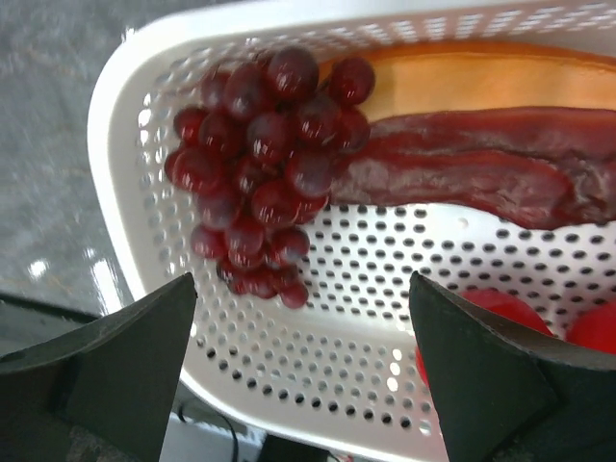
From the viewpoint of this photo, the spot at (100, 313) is 393 millimeters away.
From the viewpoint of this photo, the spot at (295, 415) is 244 millimeters away.
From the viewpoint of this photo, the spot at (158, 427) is 112 millimeters away.
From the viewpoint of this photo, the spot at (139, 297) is 216 millimeters away.
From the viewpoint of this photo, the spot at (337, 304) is 285 millimeters away.
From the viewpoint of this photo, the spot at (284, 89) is 149 millimeters away.
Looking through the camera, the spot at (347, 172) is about 201 millimeters away.
